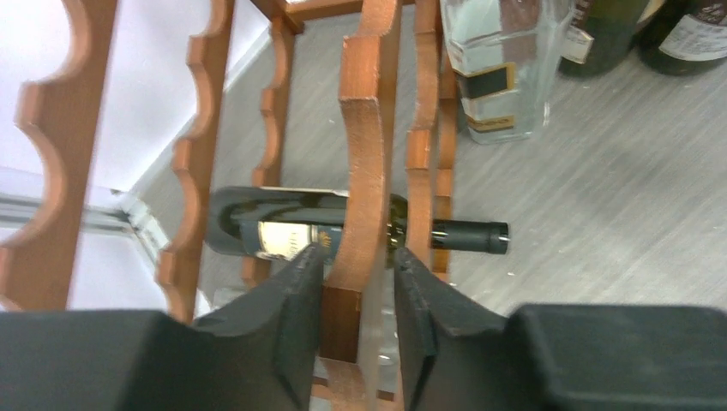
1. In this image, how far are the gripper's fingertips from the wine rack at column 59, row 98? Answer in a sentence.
The gap between the jaw tips and the wine rack at column 59, row 98 is about 209mm.
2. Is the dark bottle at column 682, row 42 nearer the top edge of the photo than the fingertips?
Yes.
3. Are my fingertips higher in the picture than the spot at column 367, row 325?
Yes.
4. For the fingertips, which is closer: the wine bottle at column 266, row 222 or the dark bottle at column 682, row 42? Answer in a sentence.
Out of the wine bottle at column 266, row 222 and the dark bottle at column 682, row 42, the TCP is closer to the wine bottle.
